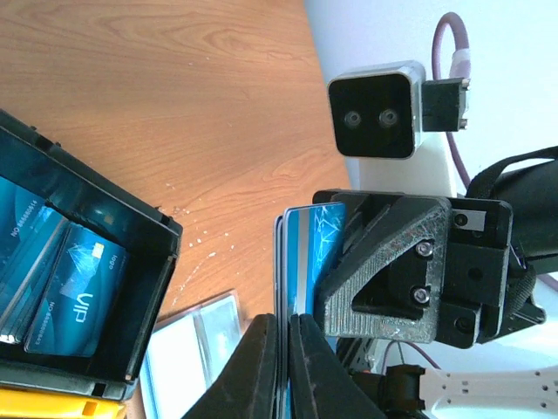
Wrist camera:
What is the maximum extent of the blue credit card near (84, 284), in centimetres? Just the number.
8.7
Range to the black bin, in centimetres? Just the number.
19.7
